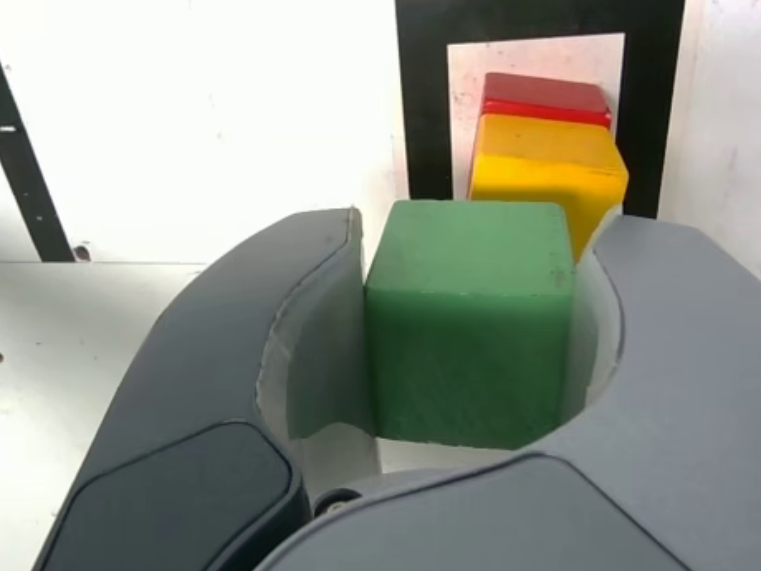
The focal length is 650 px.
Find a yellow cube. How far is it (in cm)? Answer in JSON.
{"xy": [559, 163], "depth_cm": 16.8}
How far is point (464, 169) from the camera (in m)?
0.26
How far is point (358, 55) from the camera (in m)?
0.24
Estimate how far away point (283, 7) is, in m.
0.24
